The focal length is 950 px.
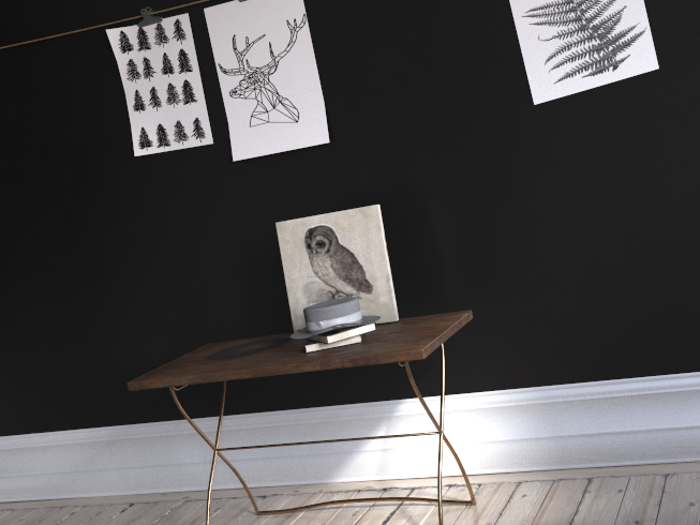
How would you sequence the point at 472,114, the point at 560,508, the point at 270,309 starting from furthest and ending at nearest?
the point at 270,309 → the point at 472,114 → the point at 560,508

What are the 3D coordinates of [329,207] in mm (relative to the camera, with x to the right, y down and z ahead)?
(-83, -227, 3915)

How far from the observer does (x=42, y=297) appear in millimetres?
4600

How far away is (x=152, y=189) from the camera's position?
4.24 metres

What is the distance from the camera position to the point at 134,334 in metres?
4.43

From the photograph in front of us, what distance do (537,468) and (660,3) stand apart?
1.81 m

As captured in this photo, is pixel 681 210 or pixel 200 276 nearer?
pixel 681 210

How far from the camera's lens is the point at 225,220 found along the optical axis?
13.5ft

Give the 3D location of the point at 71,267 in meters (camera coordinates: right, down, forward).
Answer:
(-1.29, 0.02, 4.50)

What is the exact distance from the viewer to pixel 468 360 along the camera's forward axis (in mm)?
3790

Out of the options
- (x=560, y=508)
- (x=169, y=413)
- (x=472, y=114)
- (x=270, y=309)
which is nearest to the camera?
(x=560, y=508)

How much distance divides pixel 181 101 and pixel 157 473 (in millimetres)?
1713

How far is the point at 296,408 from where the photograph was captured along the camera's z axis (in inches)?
163

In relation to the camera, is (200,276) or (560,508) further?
(200,276)

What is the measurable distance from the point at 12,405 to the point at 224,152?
1788 millimetres

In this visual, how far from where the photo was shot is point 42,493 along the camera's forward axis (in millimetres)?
4771

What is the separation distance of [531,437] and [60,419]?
232 cm

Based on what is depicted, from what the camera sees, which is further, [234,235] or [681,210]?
[234,235]

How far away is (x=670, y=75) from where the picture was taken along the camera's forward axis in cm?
329

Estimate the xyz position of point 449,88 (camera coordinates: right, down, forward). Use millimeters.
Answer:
(383, -668, 3618)

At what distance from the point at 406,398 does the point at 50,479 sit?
1.94 m

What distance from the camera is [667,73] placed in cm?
329

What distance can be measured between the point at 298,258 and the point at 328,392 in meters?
0.71
